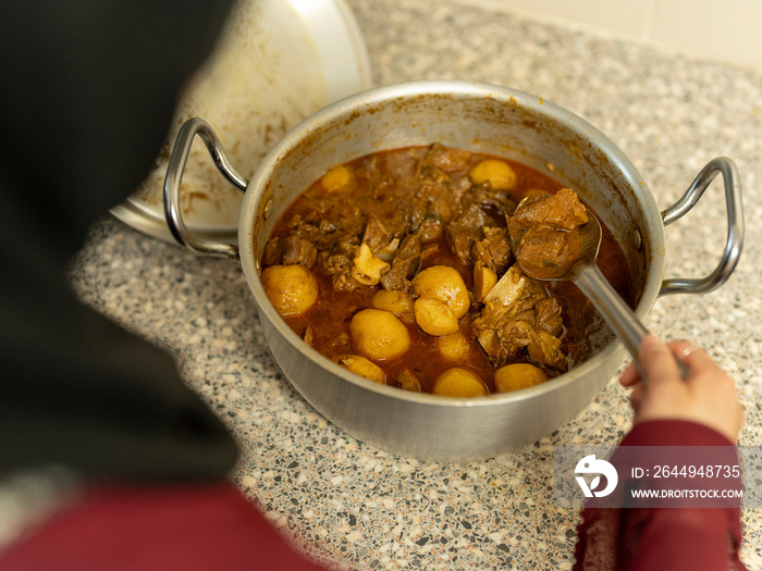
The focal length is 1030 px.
| the chunk of meat at column 520, row 322 width across | 59mm |
| the potato at column 379, row 334_width | 40mm |
| the cooked stew in pot at column 434, row 274 len | 252mm |
| the chunk of meat at column 520, row 322 distance from lens | 689mm |
